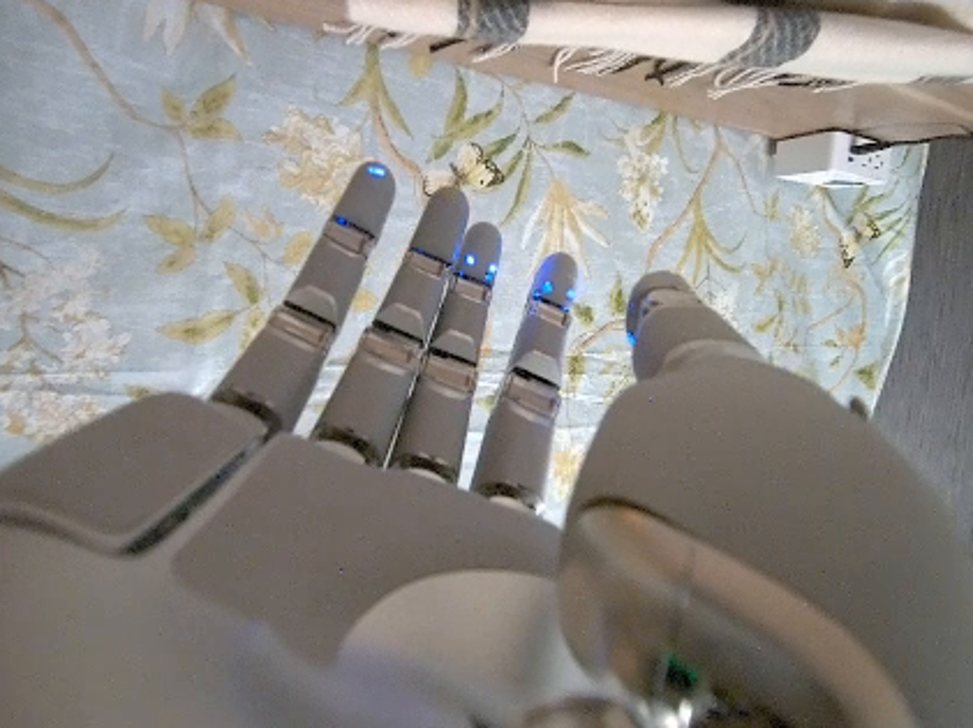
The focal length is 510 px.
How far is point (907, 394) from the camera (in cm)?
166.5
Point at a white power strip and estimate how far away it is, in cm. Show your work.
Position in the image: (816, 160)
Opposite edges: (775, 158), (888, 158)
Apparent span = 888 - 775 = 113 px
Physical span ≈ 14.0 cm
Depth = focal length · physical span / apparent span = 510 · 14.0 / 113 = 63.2 cm
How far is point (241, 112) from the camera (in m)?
0.384
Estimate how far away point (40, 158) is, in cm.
33.6
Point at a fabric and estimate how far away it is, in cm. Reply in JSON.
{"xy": [42, 149], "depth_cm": 33.5}
